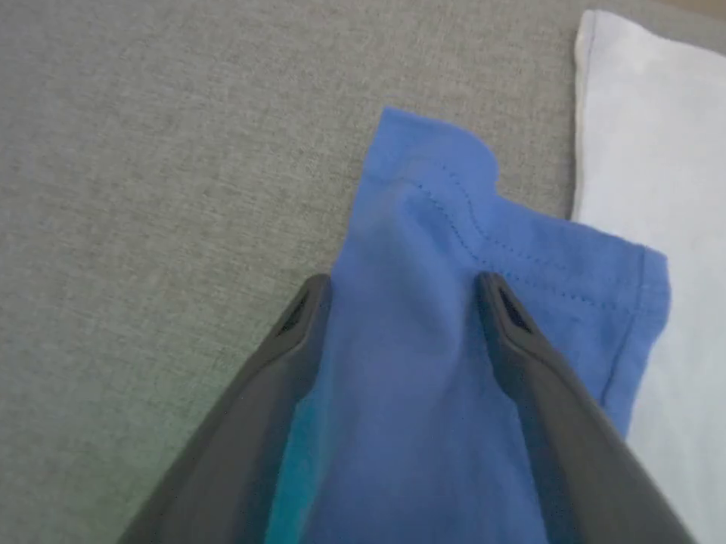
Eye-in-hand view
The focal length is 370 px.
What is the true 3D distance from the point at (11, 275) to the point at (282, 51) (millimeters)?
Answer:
122 mm.
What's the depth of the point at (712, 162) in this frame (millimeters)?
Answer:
112 mm.
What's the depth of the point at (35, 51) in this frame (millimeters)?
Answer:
155 mm.
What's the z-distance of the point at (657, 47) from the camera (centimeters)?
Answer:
12.6 cm.
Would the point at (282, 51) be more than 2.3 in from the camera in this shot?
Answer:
Yes.
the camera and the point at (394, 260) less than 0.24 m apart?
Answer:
Yes.
